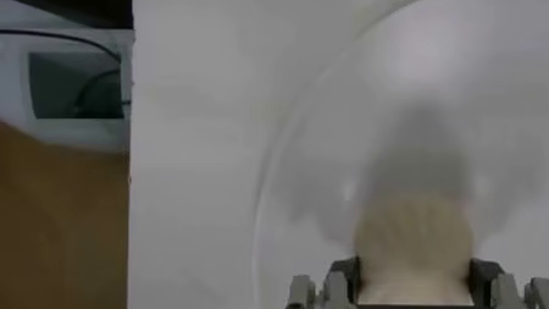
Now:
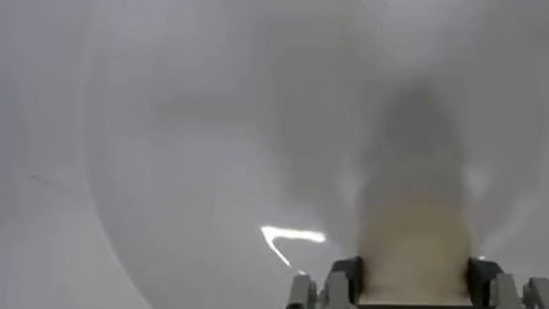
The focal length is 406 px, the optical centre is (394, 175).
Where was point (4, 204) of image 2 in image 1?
[165, 307]
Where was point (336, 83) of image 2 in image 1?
[481, 206]
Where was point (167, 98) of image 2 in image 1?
[328, 215]
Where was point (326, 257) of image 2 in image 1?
out of view
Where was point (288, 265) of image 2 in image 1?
out of view
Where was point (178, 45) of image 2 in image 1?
[342, 167]
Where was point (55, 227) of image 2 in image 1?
out of view
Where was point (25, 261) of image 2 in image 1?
out of view
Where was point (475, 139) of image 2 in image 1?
out of view
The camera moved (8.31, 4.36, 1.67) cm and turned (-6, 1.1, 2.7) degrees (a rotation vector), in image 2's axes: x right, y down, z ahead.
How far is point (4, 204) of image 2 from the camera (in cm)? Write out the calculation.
Same point in image 1: (165, 307)
Lens distortion: small
Without the rotation = (165, 307) rotated by (6, -1.1, -2.7) degrees = (167, 273)
Disparity in x = 167 − 4 = 163 px
Pixels from centre = 167 − 394 = -227 px
Depth = (focal length × move right − pixels from centre × move ahead) ÷ disparity = (406 × 8.31 − (-227) × 1.67) ÷ 163 = (3373.86 − (-379.09)) ÷ 163 = 3752.95 ÷ 163 = 23.0 cm
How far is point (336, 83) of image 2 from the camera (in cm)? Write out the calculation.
Same point in image 1: (481, 206)
Lens distortion: small
Without the rotation = (481, 206) rotated by (6, -1.1, -2.7) degrees = (473, 159)
Disparity in x = 473 − 336 = 137 px
Pixels from centre = 473 − 394 = 79 px
Depth = (focal length × move right − pixels from centre × move ahead) ÷ disparity = (406 × 8.31 − 79 × 1.67) ÷ 137 = (3373.86 − 131.93) ÷ 137 = 3241.93 ÷ 137 = 23.7 cm
